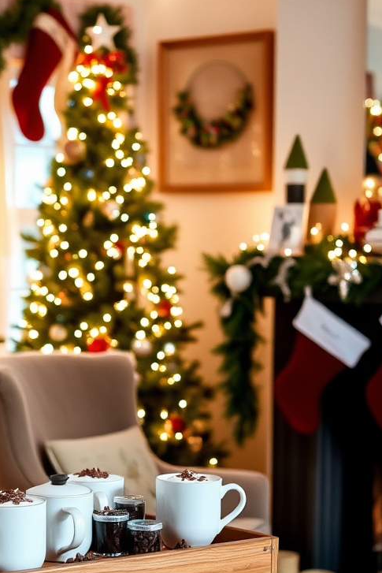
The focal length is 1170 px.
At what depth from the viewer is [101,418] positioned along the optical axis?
12.3ft

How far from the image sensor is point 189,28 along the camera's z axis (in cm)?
536

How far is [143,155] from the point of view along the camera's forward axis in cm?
496

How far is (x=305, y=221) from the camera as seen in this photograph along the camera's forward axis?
4507mm

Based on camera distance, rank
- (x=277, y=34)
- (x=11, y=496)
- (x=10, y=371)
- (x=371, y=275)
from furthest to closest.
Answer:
(x=277, y=34) > (x=371, y=275) > (x=10, y=371) > (x=11, y=496)

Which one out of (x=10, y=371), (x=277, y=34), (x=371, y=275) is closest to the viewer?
(x=10, y=371)

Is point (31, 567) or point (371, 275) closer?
point (31, 567)

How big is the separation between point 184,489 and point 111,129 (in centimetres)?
266

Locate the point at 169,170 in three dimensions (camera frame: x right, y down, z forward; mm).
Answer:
(-99, -529, 5409)

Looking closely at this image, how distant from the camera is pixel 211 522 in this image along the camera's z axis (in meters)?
2.40

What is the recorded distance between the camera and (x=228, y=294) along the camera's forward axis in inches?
172

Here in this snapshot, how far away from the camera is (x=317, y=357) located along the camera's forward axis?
165 inches

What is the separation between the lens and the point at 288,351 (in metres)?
4.32

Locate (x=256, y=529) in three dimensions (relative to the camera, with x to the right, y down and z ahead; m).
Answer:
(0.20, 0.74, 3.56)

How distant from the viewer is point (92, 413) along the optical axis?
12.2 ft

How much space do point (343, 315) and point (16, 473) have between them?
55.8 inches

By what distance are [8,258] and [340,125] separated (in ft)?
4.83

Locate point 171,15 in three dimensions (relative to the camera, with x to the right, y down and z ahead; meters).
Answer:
(-0.09, -1.23, 5.42)

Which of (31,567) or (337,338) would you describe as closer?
(31,567)

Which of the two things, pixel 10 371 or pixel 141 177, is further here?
pixel 141 177

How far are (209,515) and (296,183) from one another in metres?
2.24

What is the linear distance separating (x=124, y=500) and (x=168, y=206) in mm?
3141

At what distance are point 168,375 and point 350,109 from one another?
127 centimetres
